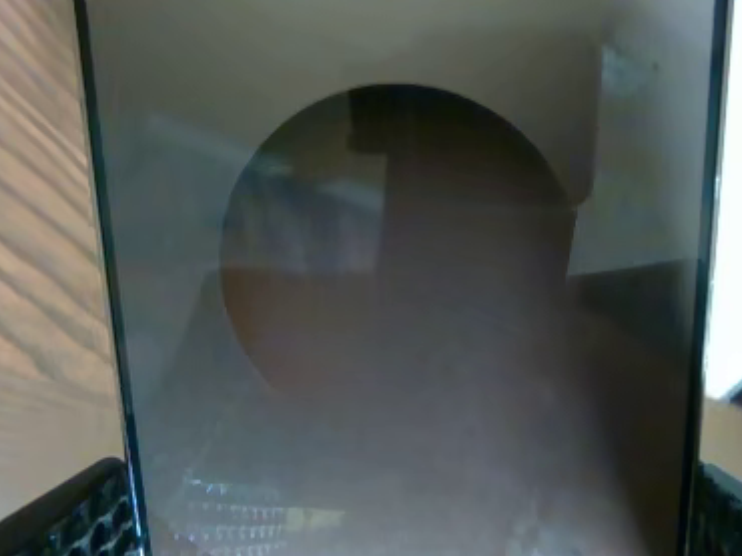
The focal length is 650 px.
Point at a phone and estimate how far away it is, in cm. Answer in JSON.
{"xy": [402, 85], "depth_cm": 8.1}
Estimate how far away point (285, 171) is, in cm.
8.3
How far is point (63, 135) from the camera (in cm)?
26.2
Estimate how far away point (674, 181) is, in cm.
8.3
